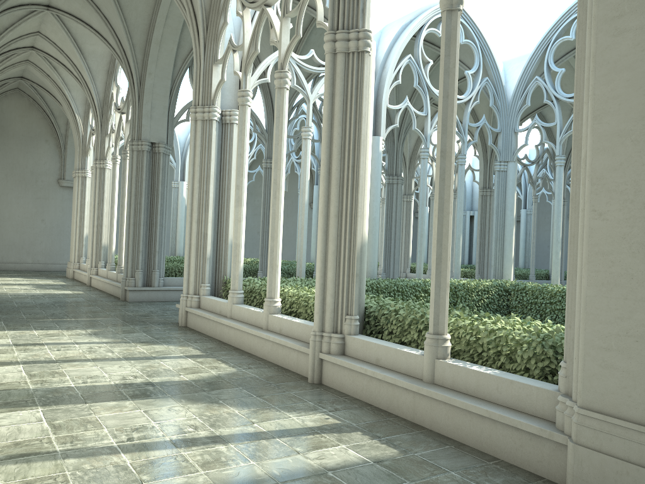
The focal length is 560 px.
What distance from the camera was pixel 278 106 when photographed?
315 inches

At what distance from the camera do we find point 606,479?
11.3 feet

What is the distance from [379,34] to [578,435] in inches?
471

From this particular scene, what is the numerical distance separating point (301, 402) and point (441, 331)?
5.21 feet

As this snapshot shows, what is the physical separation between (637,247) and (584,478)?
4.92ft

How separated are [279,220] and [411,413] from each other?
12.1ft

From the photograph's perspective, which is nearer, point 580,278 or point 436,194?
point 580,278

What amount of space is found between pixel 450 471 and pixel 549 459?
2.27 feet

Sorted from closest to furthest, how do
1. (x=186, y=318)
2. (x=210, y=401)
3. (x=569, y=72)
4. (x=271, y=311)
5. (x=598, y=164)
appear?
(x=598, y=164), (x=210, y=401), (x=271, y=311), (x=186, y=318), (x=569, y=72)

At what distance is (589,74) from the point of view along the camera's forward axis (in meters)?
3.82

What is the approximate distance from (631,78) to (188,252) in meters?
8.23

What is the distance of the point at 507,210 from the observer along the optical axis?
1483 cm

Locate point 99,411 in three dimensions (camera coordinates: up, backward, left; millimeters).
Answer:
(-1525, -5035, 2013)

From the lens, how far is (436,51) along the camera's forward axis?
15554mm

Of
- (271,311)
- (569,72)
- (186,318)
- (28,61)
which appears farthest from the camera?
(28,61)

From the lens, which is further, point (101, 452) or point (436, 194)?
point (436, 194)

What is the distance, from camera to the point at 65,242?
25048mm

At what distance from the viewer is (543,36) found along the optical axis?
1402 cm

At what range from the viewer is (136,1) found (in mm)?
13118

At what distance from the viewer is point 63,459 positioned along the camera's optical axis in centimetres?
391

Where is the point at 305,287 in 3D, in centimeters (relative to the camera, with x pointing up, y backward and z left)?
(-67, -821, 25)

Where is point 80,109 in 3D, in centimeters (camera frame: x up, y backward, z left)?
(488, -2064, 895)

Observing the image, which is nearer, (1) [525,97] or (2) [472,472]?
(2) [472,472]
